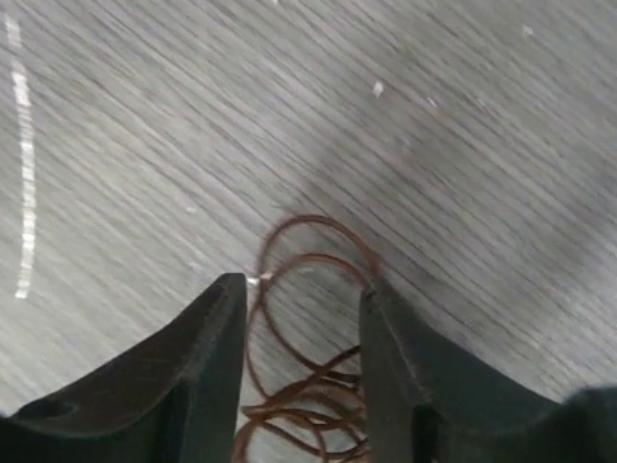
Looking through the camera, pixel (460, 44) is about 15.3 centimeters away.
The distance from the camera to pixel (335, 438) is 17.8 centimeters.
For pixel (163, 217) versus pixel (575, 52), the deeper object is pixel (163, 217).
